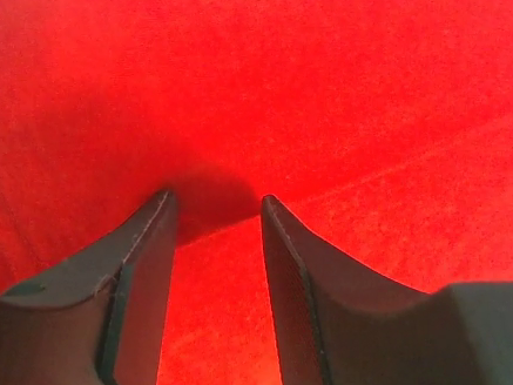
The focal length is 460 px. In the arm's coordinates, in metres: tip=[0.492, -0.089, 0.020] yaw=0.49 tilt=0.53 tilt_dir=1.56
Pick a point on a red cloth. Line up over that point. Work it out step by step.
Red cloth: at (362, 41)
Where the gripper would land: (213, 201)
Error right in the picture ≈ 0.049 m
Error up in the picture ≈ 0.049 m
Picture right, in the arm's axes = (cos(yaw), sin(yaw)) = (cos(0.49), sin(0.49)) = (0.882, 0.471)
Picture up, in the arm's axes = (-sin(yaw), cos(yaw)) = (-0.471, 0.882)
Move = error right * picture right + error up * picture up = 0.049 * (0.882, 0.471) + 0.049 * (-0.471, 0.882) = (0.020, 0.066) m
Target = tip + move = (0.492, -0.089) + (0.020, 0.066) = (0.512, -0.023) m
Length of the move = sqrt(0.020^2 + 0.066^2) = 0.069 m
Already lined up (within 0.02 m)? 0.069 >= 0.02, so no
